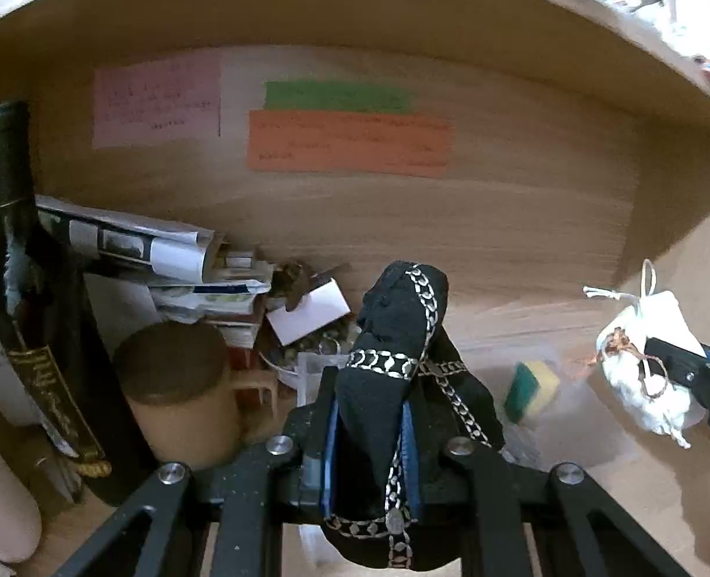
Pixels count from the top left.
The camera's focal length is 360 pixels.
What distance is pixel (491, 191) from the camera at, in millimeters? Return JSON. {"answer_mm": 378}
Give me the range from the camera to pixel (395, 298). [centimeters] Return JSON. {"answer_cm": 11.6}
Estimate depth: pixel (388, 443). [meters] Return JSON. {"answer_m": 0.088}
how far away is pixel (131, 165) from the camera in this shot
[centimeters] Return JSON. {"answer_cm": 30.4}
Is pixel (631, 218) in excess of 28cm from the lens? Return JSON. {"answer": true}
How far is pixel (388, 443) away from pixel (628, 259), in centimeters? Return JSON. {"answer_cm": 53.3}
